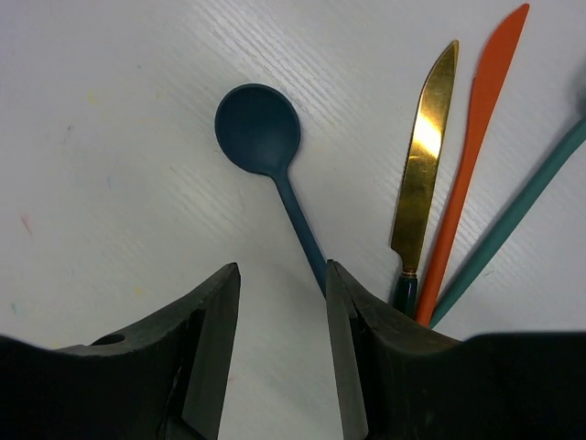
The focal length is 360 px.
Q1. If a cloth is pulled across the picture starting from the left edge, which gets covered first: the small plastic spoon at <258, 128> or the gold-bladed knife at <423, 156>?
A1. the small plastic spoon

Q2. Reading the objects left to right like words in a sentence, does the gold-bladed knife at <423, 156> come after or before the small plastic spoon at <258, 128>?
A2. after

